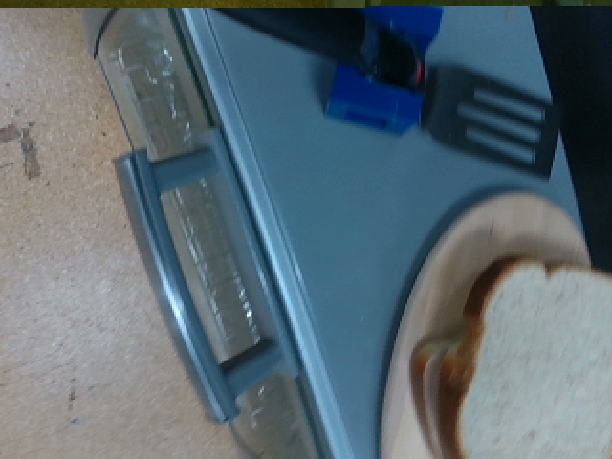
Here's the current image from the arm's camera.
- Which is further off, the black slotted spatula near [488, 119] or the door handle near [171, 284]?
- The black slotted spatula
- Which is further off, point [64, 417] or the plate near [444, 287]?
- Point [64, 417]
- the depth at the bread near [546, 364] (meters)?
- Roughly 0.274 m
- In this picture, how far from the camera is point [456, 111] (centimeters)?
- Roughly 31.2 cm
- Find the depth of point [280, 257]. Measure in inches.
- Roughly 11.4 in
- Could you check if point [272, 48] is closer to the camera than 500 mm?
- Yes
